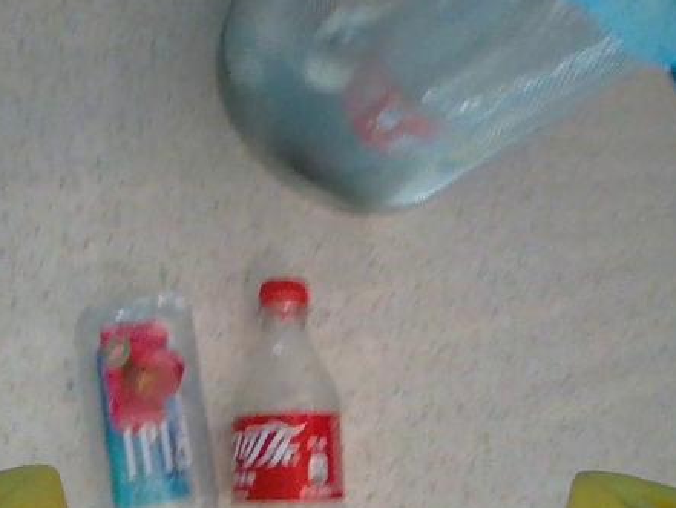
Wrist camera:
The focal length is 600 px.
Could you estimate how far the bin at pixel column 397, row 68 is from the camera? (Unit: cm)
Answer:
30.9 centimeters
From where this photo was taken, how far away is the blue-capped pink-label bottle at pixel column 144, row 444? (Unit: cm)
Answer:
27.5 centimeters
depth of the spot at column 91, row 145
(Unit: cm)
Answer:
37.5 centimeters
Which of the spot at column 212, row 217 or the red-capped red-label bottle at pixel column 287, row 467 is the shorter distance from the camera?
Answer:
The red-capped red-label bottle at pixel column 287, row 467
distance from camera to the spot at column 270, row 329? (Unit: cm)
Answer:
35.0 centimeters
